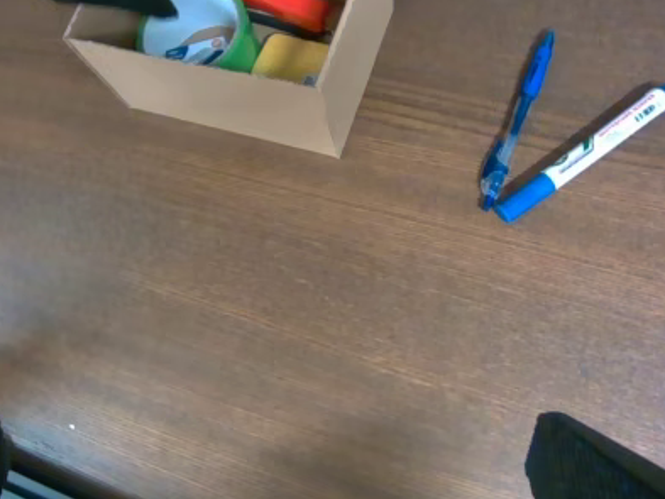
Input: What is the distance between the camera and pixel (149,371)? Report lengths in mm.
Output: 395
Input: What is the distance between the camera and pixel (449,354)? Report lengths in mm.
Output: 374
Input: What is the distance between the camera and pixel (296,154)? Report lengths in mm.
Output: 423
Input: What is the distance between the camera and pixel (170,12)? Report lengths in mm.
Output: 352
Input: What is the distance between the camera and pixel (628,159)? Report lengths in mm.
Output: 390
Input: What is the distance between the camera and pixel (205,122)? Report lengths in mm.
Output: 434
